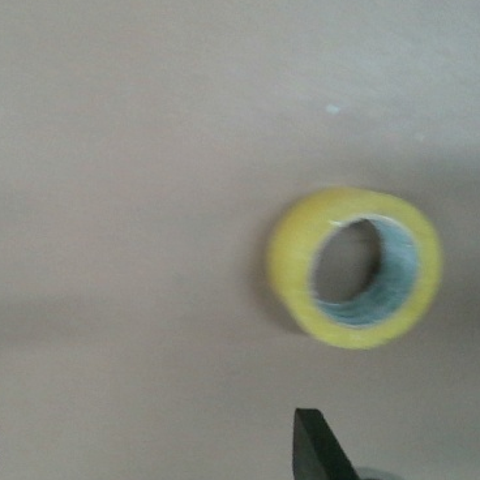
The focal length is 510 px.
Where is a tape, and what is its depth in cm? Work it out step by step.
Position in the image: (397, 299)
Opposite edges: (268, 268), (441, 268)
Size in pixels = 441 - 268 = 173 px
Actual size ~ 12.4 cm
Depth = focal length * actual size / size in pixels = 510 * 12.4 / 173 = 36.6 cm
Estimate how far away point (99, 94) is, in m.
0.351
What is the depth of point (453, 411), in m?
0.423
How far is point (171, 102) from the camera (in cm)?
35.4
